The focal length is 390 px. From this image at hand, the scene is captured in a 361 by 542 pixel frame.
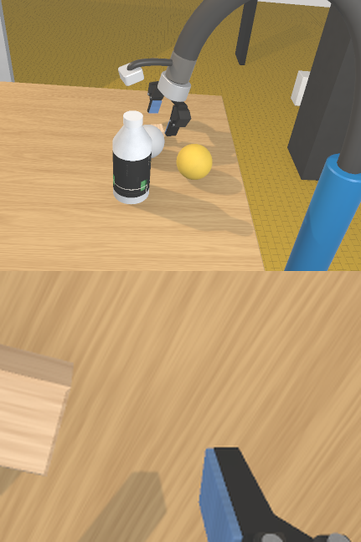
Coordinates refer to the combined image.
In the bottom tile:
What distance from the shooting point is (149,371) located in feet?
0.466

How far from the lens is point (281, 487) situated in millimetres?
173

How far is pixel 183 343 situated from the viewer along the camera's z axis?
0.464 ft

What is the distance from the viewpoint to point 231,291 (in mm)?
138

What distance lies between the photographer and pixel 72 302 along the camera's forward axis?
127mm

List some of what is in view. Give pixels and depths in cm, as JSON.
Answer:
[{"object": "block", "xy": [10, 408], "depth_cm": 10.6}]

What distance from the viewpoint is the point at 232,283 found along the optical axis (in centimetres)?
13.7
